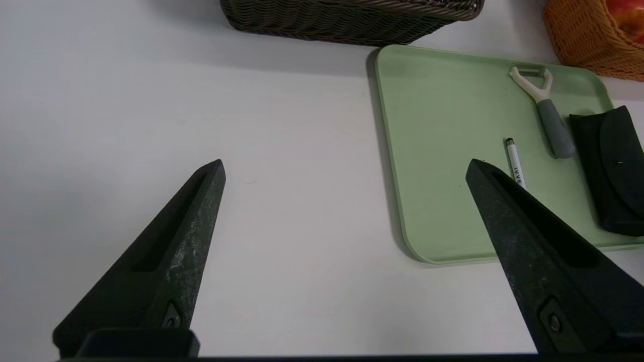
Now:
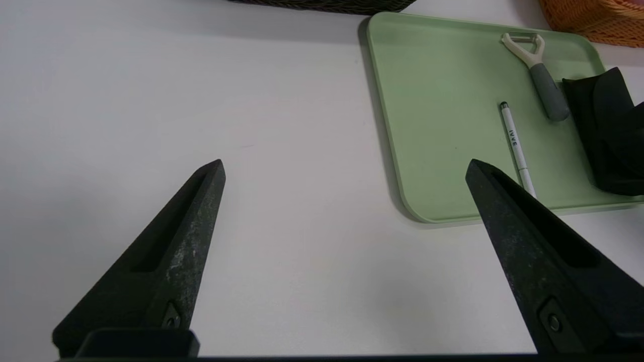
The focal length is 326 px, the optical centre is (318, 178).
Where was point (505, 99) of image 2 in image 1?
[511, 135]
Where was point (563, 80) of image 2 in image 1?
[570, 116]
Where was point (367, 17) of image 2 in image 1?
[376, 48]
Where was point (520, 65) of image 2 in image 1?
[528, 100]
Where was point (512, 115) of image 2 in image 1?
[517, 152]
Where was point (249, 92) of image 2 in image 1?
[256, 124]
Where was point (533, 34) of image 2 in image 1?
[541, 68]
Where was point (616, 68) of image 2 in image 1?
[623, 107]
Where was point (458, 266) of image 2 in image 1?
[457, 307]
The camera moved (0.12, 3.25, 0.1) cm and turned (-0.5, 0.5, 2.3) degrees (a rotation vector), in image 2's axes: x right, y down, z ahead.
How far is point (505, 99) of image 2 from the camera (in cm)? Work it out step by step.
Match in image 1: (511, 135)
Lens distortion: small
Without the rotation = (511, 135) rotated by (0.5, -0.5, -2.3) degrees = (505, 125)
Shift in y = 125 - 99 = 26 px
Pixels from centre = 125 - 178 = -53 px
Depth = (focal length * move down - pixels from centre * move ahead) / shift = (326 * 3.25 - (-53) * 0.1) / 26 = (1059.5 - (-5.3)) / 26 = 1064.8 / 26 = 41.0 cm
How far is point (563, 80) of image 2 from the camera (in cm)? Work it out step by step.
Match in image 1: (570, 116)
Lens distortion: small
Without the rotation = (570, 116) rotated by (0.5, -0.5, -2.3) degrees = (563, 104)
Shift in y = 104 - 80 = 24 px
Pixels from centre = 104 - 178 = -74 px
Depth = (focal length * move down - pixels from centre * move ahead) / shift = (326 * 3.25 - (-74) * 0.1) / 24 = (1059.5 - (-7.4)) / 24 = 1066.9 / 24 = 44.5 cm
